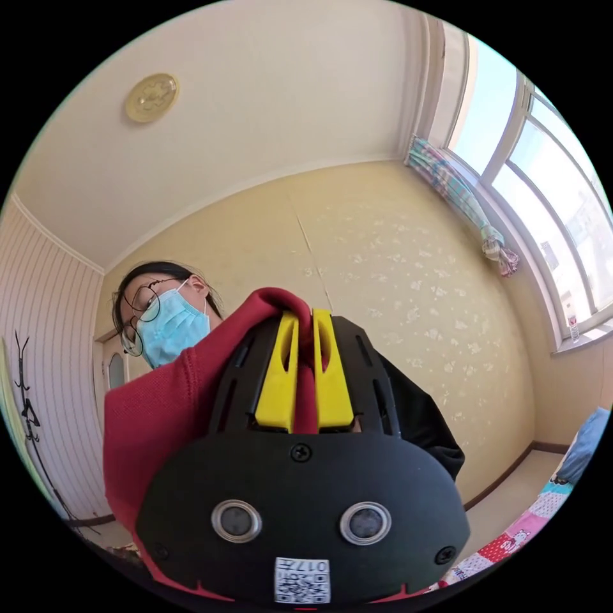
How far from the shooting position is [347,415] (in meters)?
0.063

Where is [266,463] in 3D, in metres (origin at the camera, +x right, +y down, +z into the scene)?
(-0.013, 0.047, 0.044)

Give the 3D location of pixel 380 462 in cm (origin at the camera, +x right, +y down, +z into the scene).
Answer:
(2.3, 4.7, 4.3)

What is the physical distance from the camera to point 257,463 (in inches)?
1.71

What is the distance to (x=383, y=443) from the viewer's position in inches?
1.89

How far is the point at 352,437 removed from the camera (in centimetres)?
5.1

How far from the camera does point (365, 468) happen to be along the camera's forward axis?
0.042 metres

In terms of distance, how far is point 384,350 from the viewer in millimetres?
744

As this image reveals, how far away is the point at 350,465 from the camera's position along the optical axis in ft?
0.142

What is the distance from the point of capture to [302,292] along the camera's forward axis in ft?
2.832

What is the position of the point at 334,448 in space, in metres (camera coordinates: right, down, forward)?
(0.008, 0.043, 0.048)

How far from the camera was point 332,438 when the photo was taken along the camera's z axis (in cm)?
5.1
